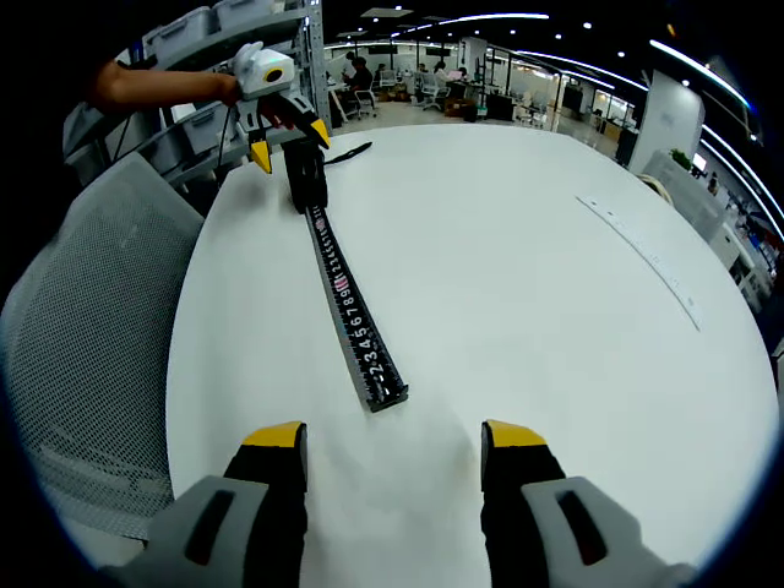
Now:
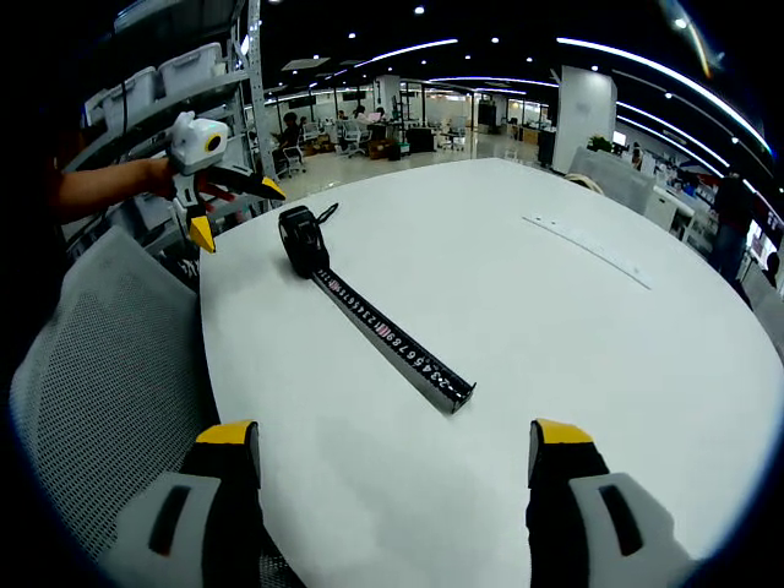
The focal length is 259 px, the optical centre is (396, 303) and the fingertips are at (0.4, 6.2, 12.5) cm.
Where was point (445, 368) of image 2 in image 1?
[384, 350]
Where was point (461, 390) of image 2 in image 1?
[392, 387]
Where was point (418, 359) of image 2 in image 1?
[361, 329]
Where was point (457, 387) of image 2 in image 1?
[388, 380]
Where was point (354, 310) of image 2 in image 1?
[325, 254]
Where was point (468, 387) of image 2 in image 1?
[400, 386]
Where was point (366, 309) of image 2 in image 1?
[336, 255]
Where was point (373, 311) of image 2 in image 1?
[340, 259]
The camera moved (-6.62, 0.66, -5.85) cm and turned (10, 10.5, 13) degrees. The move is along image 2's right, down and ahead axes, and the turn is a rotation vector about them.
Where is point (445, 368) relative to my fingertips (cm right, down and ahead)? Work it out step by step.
In image 1: (384, 350)
Lens distortion: small
Without the rotation = (384, 350) rotated by (-10, -10.5, -13) degrees = (351, 407)
Shift in x = 351 - 445 = -94 px
Pixels from centre = 351 - 396 = -45 px
Depth = (focal length · move right - pixels from centre · move ahead) / shift = (259 · (-6.62) - (-45) · (-5.85)) / (-94) = (-1714.58 - 263.25) / (-94) = -1977.83 / (-94) = 21.0 cm
Right of the camera ≈ 4.1 cm
Down from the camera ≈ 5.4 cm
Offset = (right, down, depth) - fingertips = (4.1, 5.4, 21.0) - (0.4, 6.2, 12.5) = (3.7, -0.8, 8.5) cm
Would the fingertips close on that exact spot? no
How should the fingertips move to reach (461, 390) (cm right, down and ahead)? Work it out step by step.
In image 1: (392, 387)
Lens distortion: small
Without the rotation = (392, 387) rotated by (-10, -10.5, -13) degrees = (368, 446)
Shift in x = 368 - 461 = -93 px
Pixels from centre = 368 - 396 = -28 px
Depth = (focal length · move right - pixels from centre · move ahead) / shift = (259 · (-6.62) - (-28) · (-5.85)) / (-93) = (-1714.58 - 163.8) / (-93) = -1878.38 / (-93) = 20.2 cm
Right of the camera ≈ 5.4 cm
Down from the camera ≈ 7.3 cm
Offset = (right, down, depth) - fingertips = (5.4, 7.3, 20.2) - (0.4, 6.2, 12.5) = (5.0, 1.1, 7.7) cm
Would the fingertips close on that exact spot? no
